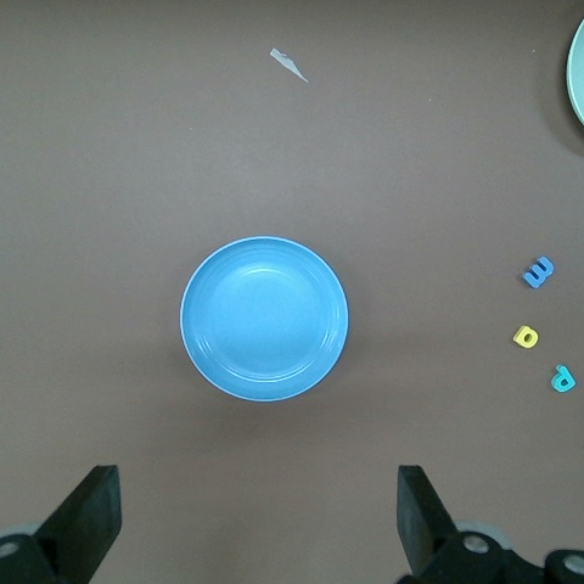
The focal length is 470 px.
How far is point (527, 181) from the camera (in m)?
0.578
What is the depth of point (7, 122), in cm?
54.2
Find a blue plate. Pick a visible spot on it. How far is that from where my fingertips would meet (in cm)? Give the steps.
Where the fingertips would meet: pixel (260, 475), depth ≈ 16.4 cm
Blue plate: pixel (263, 309), depth ≈ 57.6 cm
Ahead = object depth − fingertip depth = 57.6 − 16.4 = 41.2 cm
Right of the fingertips ≈ -2.2 cm
Down from the fingertips ≈ -4.7 cm
Distance = √(ahead² + right² + down²) = √(41.2² + (-2.2)² + (-4.7)²) = 41.5 cm
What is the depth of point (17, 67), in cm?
53.6
